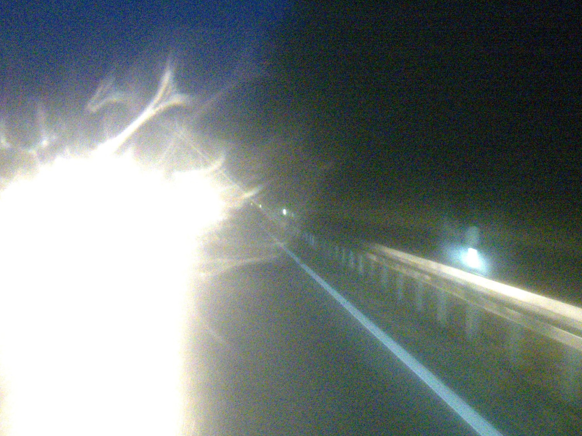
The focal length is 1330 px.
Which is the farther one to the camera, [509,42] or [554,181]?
[509,42]

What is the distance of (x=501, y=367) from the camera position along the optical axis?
11.8 m

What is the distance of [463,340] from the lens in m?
14.5

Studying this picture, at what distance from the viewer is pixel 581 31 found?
82.4 feet

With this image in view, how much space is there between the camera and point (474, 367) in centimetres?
1195

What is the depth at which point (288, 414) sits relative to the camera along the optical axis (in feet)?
30.6

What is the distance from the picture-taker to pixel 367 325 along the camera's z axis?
15.7 metres

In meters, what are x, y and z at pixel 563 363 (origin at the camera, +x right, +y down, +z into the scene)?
(2.39, 1.27, 11.76)

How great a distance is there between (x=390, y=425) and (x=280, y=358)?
3.48 m

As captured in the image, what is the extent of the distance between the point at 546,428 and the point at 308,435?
62.5 inches

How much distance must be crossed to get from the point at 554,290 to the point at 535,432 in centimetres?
723

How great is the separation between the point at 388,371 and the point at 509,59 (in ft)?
69.6

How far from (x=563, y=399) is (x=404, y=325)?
559 centimetres

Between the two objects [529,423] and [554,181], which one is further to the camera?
[554,181]

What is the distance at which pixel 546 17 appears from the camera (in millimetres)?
30868

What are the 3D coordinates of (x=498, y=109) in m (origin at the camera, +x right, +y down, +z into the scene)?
(5.31, -2.78, 34.25)

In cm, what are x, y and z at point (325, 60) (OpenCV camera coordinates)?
(125, -567, 4846)

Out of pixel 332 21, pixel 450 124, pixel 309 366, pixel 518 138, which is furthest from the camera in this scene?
pixel 332 21

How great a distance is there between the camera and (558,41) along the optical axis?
26.3 metres

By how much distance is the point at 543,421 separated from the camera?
903cm

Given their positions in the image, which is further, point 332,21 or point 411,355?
point 332,21

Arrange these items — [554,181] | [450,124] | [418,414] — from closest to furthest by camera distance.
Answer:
[418,414] < [554,181] < [450,124]

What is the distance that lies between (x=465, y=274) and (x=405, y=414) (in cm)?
447
